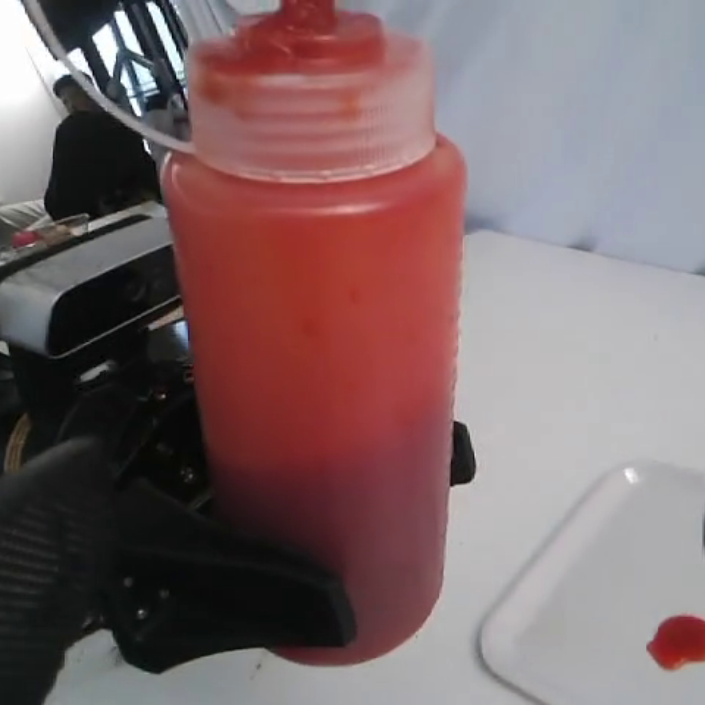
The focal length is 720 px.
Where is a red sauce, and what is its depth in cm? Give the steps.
Location: (686, 642)
Edge pixels: (678, 615), (691, 662)
Apparent size = √((691 − 678)² + (662 − 615)²) = 49 px
True size ≈ 2.6 cm
Depth = focal length × true size / apparent size = 720 × 2.6 / 49 = 38.2 cm
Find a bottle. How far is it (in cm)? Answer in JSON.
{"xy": [319, 367], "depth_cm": 15.5}
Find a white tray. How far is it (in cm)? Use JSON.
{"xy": [583, 602], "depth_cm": 43.8}
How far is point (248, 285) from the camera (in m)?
0.147
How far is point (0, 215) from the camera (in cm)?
258.7
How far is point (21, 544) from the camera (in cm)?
9.5
